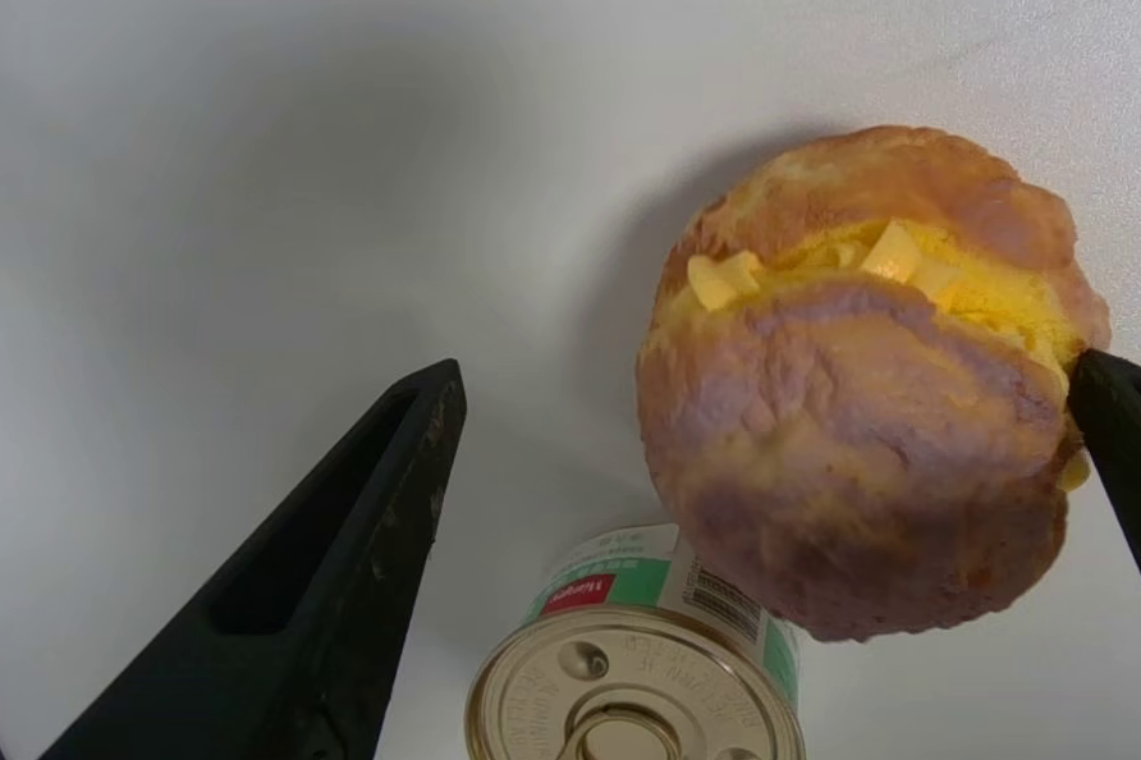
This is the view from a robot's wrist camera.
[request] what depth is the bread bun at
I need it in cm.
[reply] Roughly 10.5 centimeters.
